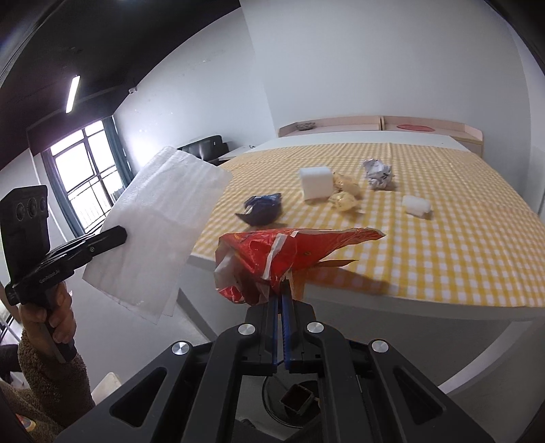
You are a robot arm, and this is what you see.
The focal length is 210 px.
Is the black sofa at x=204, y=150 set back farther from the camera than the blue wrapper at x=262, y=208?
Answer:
yes
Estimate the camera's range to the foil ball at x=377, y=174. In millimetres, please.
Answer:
The foil ball at x=377, y=174 sits about 369 millimetres away.
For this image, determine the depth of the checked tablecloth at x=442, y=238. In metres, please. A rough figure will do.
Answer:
Somewhere near 0.23 metres.
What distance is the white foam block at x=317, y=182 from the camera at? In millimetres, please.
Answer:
Looks like 385 millimetres.
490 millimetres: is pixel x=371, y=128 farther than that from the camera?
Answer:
yes
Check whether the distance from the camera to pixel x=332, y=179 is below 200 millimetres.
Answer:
no
